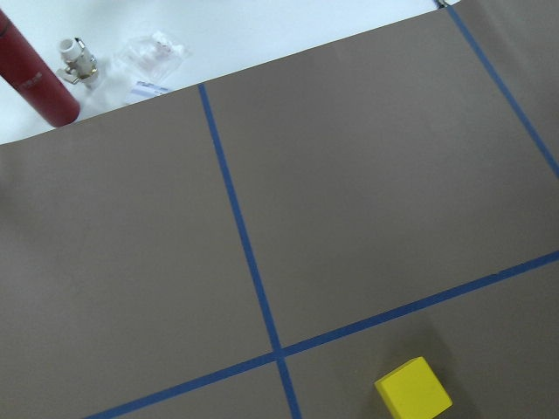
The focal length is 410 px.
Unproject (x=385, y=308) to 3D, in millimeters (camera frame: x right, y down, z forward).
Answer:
(123, 113, 469)

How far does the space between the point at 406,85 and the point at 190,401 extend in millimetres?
499

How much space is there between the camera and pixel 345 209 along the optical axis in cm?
51.8

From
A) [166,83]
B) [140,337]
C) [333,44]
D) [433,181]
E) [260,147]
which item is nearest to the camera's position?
[140,337]

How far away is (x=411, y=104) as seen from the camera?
0.568 m

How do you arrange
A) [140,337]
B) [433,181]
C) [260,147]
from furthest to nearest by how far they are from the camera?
[260,147] → [433,181] → [140,337]

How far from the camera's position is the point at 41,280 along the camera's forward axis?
0.514 metres

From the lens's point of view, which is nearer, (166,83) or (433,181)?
(433,181)

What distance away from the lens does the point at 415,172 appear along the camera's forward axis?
529mm

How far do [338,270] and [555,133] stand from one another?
345mm

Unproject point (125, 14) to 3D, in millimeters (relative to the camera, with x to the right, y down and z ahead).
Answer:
(-301, -386, 791)

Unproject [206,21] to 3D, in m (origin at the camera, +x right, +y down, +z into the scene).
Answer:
(-0.138, -0.359, 0.765)

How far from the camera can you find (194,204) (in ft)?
1.764

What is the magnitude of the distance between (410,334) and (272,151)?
0.290m

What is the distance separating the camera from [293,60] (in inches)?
24.20

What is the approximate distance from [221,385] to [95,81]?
1.917 feet

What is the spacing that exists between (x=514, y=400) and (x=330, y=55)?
1.649ft

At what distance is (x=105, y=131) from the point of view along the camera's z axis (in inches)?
23.33

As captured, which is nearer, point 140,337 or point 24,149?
point 140,337

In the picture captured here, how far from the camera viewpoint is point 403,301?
1.543ft

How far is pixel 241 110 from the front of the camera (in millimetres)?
587

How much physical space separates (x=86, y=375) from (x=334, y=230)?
339mm

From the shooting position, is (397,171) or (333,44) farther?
(333,44)
